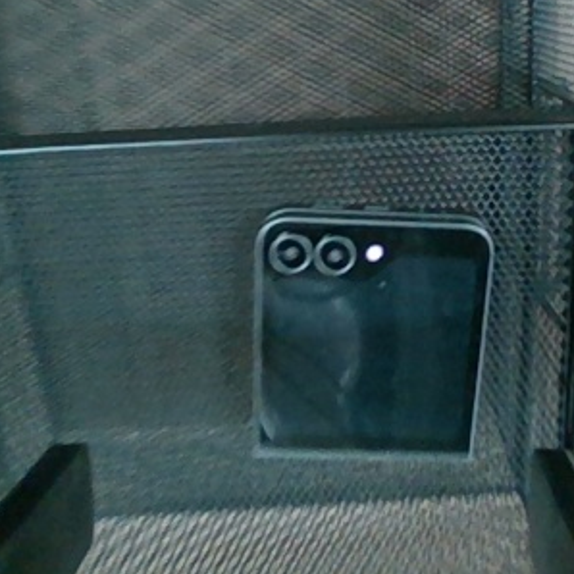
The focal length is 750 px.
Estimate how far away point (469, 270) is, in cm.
23.0
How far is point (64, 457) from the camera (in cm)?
14.0
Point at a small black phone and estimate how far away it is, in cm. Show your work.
Pixel: (368, 297)
Edges: (255, 330), (485, 334)
Apparent size = √((485 − 255)² + (334 − 330)²) = 230 px
Physical size ≈ 7.2 cm
Distance from the camera = focal length × physical size ÷ apparent size = 750 × 7.2 ÷ 230 = 23.5 cm
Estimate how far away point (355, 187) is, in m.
0.243
